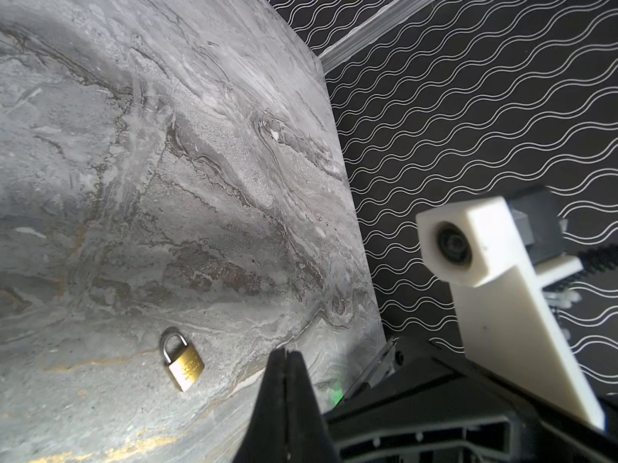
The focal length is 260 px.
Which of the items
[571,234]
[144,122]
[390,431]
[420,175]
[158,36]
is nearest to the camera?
[390,431]

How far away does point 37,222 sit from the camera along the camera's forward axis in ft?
0.501

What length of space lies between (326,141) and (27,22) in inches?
19.79

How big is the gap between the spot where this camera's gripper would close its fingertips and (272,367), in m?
0.011

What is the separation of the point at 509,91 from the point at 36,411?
766 millimetres

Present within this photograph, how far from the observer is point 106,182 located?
0.628ft

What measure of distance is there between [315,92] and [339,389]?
1.897 ft

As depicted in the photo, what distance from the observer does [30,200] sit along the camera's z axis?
0.152 metres

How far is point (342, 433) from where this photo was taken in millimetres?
102

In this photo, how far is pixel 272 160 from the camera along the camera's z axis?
0.395m

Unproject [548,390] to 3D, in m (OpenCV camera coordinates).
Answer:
(0.093, 0.058, 0.113)

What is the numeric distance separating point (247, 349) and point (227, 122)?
258mm

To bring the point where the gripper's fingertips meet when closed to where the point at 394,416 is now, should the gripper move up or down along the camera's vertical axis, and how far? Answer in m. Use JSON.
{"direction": "down", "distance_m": 0.020}

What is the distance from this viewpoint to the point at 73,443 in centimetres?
15.1

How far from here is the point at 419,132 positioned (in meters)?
0.626

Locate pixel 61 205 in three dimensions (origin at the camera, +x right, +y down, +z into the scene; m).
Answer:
(-0.171, -0.017, 0.165)

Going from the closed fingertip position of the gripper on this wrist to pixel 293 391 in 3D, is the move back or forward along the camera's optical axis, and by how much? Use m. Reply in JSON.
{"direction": "back", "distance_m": 0.019}

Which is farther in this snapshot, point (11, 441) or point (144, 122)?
point (144, 122)

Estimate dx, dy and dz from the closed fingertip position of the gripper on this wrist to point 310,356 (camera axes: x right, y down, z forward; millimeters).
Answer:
(9, 115, 273)

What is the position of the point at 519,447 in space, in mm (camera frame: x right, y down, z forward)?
(72, 69, 100)

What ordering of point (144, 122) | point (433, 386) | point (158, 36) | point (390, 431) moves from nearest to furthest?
point (390, 431) < point (433, 386) < point (144, 122) < point (158, 36)

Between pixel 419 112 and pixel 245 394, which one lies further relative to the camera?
pixel 419 112

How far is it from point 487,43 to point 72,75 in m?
0.720

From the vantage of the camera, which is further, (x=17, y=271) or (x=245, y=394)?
(x=245, y=394)

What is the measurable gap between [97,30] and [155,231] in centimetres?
17.5

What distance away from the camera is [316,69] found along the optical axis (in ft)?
2.167

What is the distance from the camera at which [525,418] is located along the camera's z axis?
103 mm
